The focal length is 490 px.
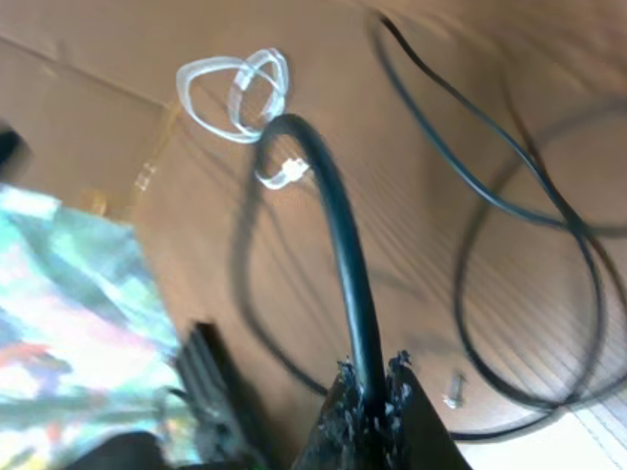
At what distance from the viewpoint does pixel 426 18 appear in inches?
16.77

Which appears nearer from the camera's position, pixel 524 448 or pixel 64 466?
pixel 524 448

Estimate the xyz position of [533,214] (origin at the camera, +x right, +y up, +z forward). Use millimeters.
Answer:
(147, 14, 310)

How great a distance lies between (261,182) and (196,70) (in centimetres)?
30.8

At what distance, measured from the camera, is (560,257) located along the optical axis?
0.290 metres

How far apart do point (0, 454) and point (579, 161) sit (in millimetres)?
1196

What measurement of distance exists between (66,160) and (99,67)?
0.151 metres

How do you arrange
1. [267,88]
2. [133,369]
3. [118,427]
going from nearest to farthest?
[267,88] < [133,369] < [118,427]

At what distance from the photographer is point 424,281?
0.365 m

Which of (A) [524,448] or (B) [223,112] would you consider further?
(B) [223,112]

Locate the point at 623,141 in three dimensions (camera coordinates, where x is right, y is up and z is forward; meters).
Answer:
(0.189, 0.057, 0.276)

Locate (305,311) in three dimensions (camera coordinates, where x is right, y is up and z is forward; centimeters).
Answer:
(-0.6, -7.2, 46.2)

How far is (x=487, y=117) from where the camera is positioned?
353 millimetres

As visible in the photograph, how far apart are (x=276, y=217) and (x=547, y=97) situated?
0.981 feet

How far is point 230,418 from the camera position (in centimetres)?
46.3

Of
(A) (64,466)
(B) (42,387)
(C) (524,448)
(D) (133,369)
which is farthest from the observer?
(D) (133,369)

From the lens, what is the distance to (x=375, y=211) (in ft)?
1.378

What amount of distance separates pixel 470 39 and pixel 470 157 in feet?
0.342

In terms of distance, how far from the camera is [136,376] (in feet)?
3.571

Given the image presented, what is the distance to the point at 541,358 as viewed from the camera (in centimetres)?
28.6

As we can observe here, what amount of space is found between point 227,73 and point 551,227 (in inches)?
20.90

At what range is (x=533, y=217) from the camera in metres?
0.310

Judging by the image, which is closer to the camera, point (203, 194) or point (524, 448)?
point (524, 448)
